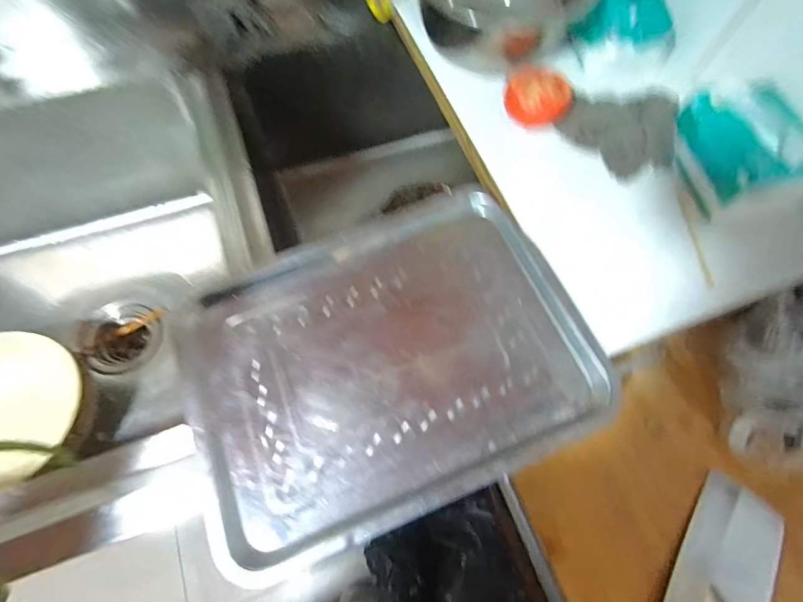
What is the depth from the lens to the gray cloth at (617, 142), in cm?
44.1
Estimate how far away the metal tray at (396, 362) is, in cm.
36.4
